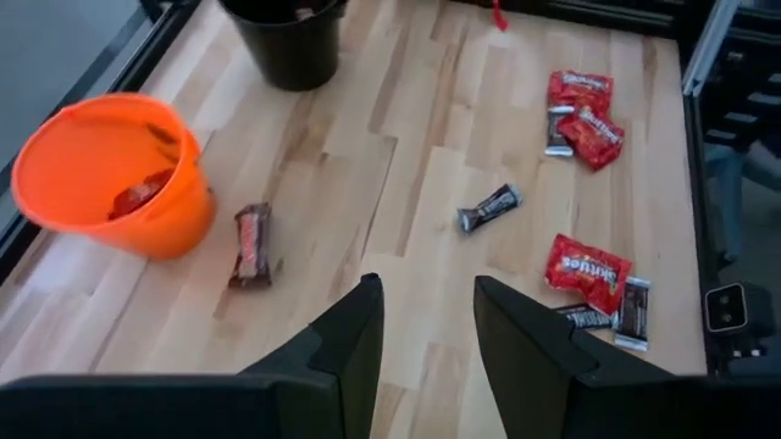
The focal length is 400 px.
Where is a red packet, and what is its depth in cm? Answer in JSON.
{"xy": [587, 270], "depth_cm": 41.3}
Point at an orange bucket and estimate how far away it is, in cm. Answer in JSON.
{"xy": [117, 138], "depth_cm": 41.0}
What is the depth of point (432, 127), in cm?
51.0
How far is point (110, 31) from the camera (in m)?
1.847
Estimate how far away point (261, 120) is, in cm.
51.2
